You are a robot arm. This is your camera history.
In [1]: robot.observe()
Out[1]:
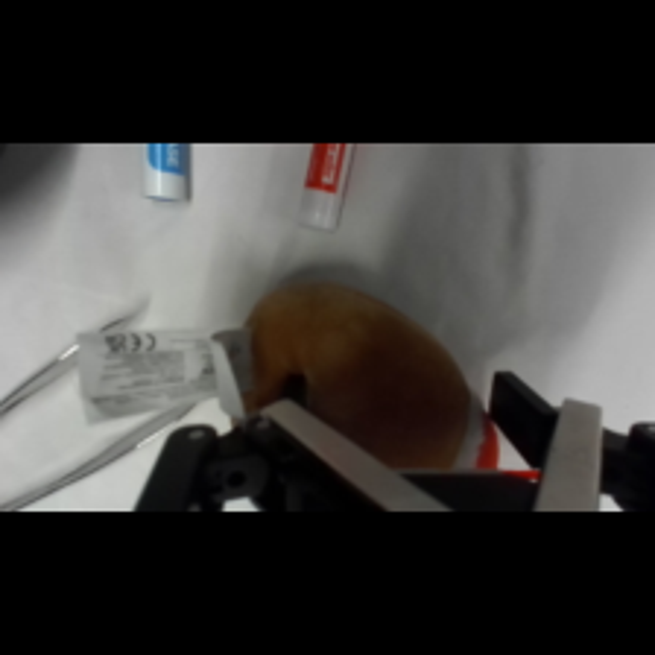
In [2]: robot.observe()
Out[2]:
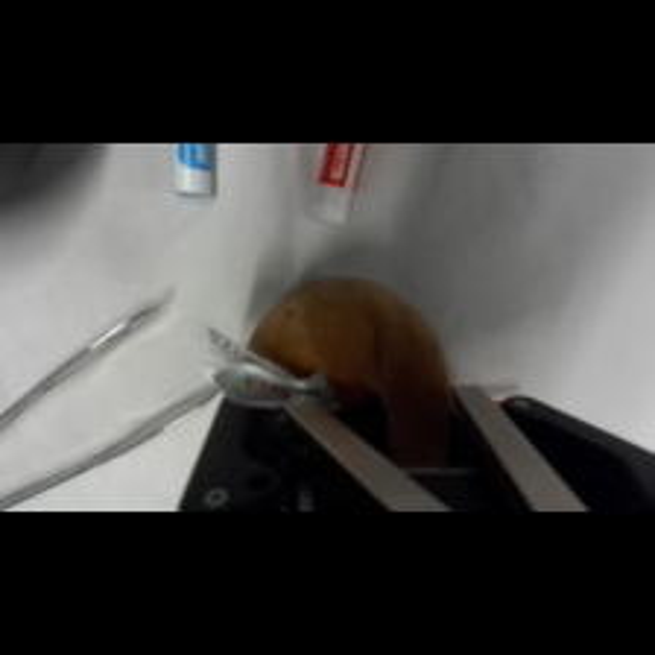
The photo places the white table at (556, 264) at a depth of 177 millimetres.
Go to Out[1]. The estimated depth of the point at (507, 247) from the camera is 167 millimetres.
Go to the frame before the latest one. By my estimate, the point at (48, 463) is 190 millimetres from the camera.
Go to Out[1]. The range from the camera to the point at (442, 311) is 173 millimetres.
